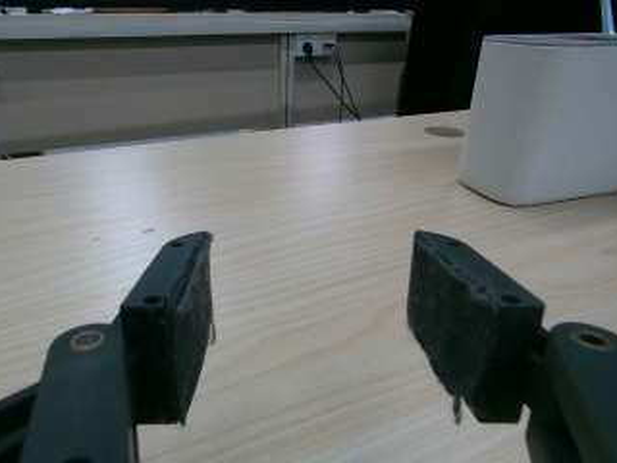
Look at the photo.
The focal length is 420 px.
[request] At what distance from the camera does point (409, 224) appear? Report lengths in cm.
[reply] 29.0 cm
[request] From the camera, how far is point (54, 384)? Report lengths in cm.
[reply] 5.6 cm
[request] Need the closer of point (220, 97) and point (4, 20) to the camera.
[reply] point (4, 20)
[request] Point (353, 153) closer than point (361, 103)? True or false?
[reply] true
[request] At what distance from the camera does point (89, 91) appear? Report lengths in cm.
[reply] 131.1 cm
